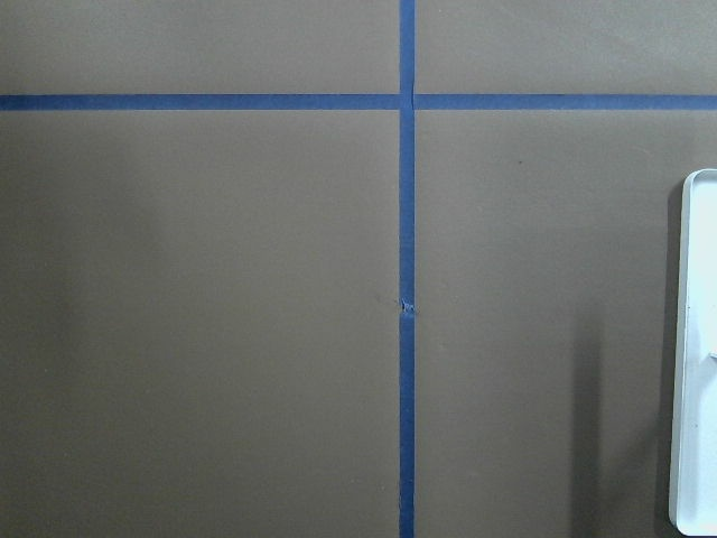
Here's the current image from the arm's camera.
- the spot at 147,429 depth value: 14 inches.
- est. distance the spot at 261,214 to the spot at 426,455: 8 inches.
- the spot at 495,432 distance from viewpoint: 14 inches.
- depth of the spot at 261,214: 13 inches.
- the spot at 196,365 camera distance: 13 inches.
- the spot at 426,455 camera distance: 14 inches.
- the spot at 407,121 distance from lens: 13 inches.
- viewer distance to the spot at 74,436: 13 inches.
